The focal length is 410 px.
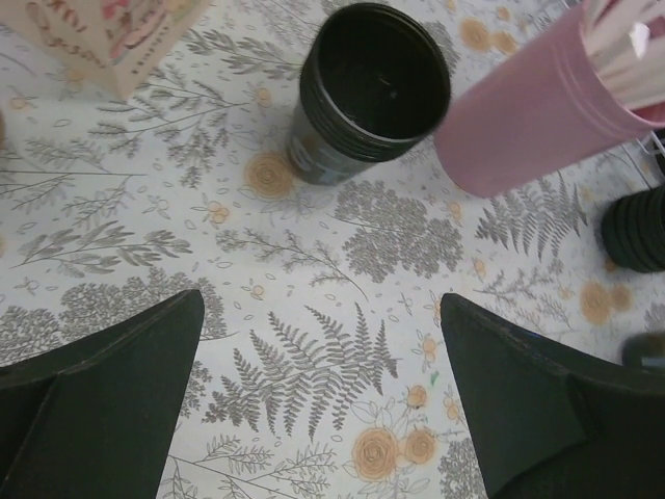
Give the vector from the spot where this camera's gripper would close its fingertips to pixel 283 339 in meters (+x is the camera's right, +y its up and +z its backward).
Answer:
(-0.030, -0.048, -0.164)

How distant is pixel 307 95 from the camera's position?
23.8 centimetres

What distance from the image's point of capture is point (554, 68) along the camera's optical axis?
10.58 inches

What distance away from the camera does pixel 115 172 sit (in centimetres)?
29.3

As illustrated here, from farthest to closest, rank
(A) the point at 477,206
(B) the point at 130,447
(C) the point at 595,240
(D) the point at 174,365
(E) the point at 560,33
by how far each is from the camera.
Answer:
(C) the point at 595,240
(A) the point at 477,206
(E) the point at 560,33
(D) the point at 174,365
(B) the point at 130,447

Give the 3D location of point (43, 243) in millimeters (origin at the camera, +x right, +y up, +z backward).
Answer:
(-188, 6, -270)

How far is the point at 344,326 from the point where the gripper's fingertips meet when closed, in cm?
18.8

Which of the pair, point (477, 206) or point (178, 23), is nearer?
point (178, 23)

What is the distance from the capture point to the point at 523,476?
8.9 centimetres

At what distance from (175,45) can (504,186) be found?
309 millimetres

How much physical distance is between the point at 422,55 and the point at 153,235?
8.71 inches

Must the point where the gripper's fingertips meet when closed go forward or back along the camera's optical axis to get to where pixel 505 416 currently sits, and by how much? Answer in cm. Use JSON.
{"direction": "back", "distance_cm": 5.2}

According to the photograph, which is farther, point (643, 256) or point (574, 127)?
point (643, 256)

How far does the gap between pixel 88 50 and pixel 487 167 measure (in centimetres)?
31.6

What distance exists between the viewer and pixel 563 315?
413mm

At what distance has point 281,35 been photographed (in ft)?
1.17

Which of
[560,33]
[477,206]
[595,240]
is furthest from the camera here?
[595,240]

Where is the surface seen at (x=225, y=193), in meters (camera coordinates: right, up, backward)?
(-0.077, 0.046, -0.317)

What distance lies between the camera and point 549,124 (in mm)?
289

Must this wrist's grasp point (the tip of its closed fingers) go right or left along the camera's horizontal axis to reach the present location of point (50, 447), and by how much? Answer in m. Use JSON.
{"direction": "left", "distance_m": 0.045}

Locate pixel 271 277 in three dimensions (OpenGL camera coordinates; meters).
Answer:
(-0.041, -0.018, -0.318)

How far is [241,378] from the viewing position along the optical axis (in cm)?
29.8

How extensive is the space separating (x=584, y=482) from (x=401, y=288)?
0.937 feet

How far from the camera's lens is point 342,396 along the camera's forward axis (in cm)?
32.1

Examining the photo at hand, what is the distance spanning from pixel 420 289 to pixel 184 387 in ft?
0.86

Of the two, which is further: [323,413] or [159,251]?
[323,413]
